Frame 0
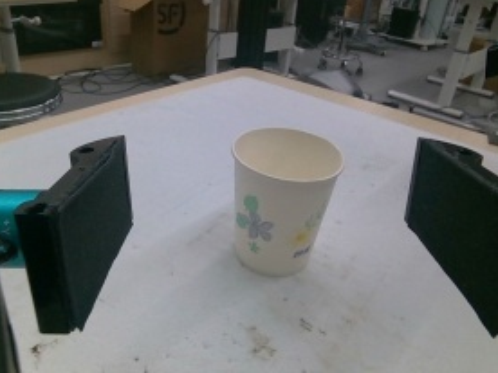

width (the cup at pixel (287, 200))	5.6 cm
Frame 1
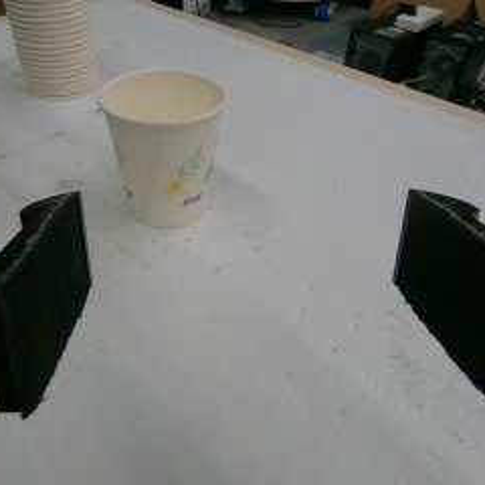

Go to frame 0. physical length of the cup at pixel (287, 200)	9.8 cm
